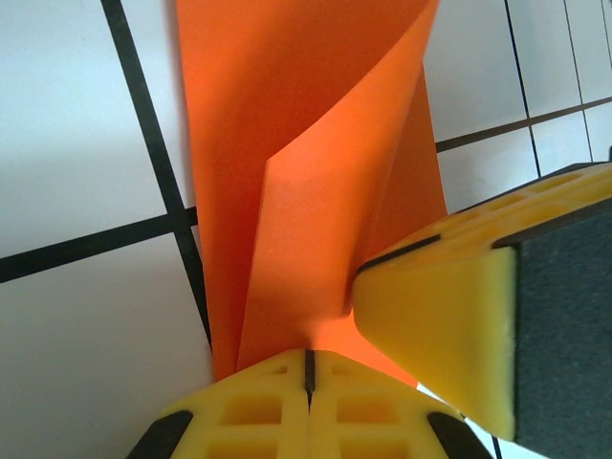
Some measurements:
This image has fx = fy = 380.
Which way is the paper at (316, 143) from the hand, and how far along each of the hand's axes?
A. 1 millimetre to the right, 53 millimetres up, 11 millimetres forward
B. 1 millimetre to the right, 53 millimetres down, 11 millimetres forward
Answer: A
